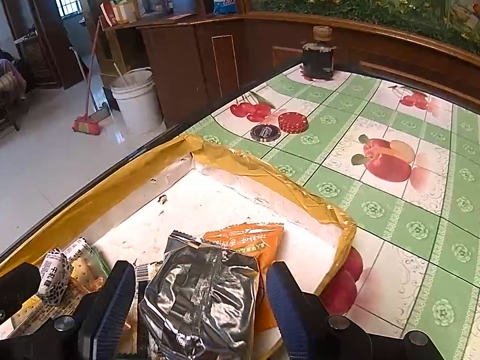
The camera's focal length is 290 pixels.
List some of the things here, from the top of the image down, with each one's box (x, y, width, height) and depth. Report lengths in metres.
- red broom: [72, 18, 29, 117], 2.101 m
- small dark glass bottle: [303, 26, 32, 54], 0.424 m
- white plastic bucket: [110, 68, 52, 65], 1.736 m
- red round disc: [278, 112, 31, 21], 0.340 m
- black round disc: [250, 124, 31, 18], 0.343 m
- orange snack packet: [202, 223, 81, 110], 0.204 m

